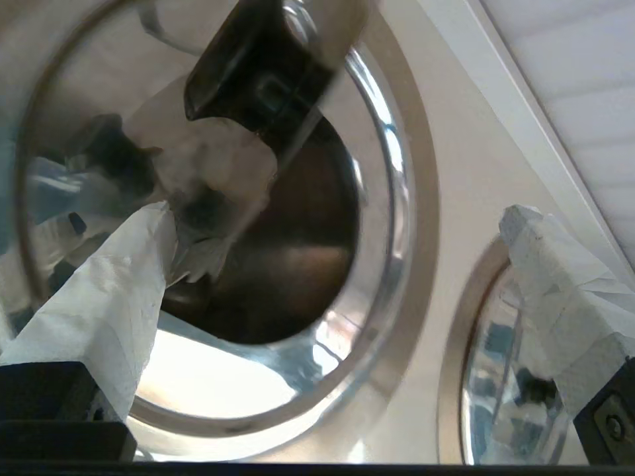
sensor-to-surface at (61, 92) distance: 16.7 cm
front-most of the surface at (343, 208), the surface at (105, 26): The surface at (105, 26)
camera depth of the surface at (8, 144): 15.4 cm
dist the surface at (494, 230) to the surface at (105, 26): 35.9 cm
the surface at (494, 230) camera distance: 41.4 cm
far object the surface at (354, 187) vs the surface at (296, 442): The surface at (354, 187)
